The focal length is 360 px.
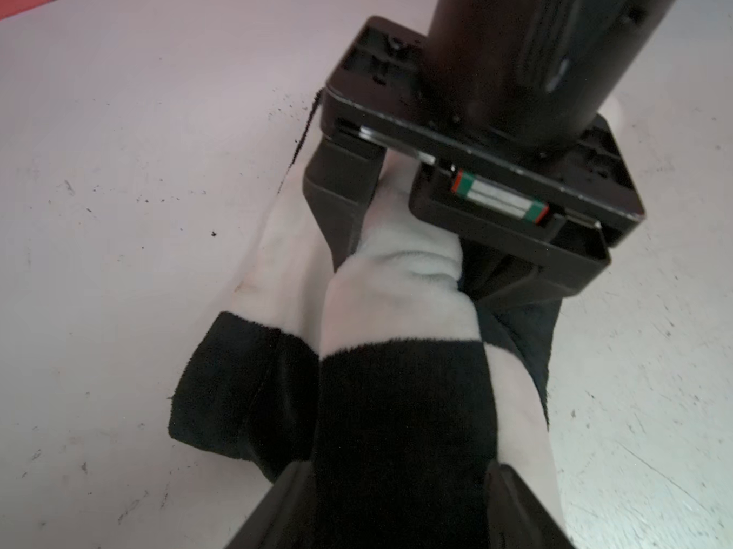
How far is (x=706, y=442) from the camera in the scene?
0.183 metres

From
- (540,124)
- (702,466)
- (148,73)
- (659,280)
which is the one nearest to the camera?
(540,124)

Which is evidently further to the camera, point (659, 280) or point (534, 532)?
point (659, 280)

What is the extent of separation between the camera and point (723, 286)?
205mm

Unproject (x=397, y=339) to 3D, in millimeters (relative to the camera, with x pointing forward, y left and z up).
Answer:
(130, -12, -22)

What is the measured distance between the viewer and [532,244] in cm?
11.1

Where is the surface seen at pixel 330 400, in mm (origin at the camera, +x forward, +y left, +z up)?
(134, 13, -43)

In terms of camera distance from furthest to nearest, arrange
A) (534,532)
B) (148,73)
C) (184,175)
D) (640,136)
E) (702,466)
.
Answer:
(148,73), (184,175), (640,136), (702,466), (534,532)

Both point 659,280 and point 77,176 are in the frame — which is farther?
point 77,176

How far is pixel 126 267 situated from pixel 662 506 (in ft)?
1.190

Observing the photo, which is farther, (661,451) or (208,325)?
(208,325)

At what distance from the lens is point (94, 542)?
221 millimetres

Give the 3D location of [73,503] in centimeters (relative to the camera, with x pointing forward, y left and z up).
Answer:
(23.0, 17.4, -12.9)

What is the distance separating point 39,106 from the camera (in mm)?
340

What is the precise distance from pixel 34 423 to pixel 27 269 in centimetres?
10.7

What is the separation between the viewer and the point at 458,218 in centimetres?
11.0

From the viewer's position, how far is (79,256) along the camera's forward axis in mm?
285

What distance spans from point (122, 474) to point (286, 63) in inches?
11.91

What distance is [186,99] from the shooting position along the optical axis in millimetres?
317

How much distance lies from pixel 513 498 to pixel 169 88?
371 millimetres

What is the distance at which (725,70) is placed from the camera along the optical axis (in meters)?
0.248

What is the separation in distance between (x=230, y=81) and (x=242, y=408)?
250 millimetres

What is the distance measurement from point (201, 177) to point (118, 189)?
0.067 meters
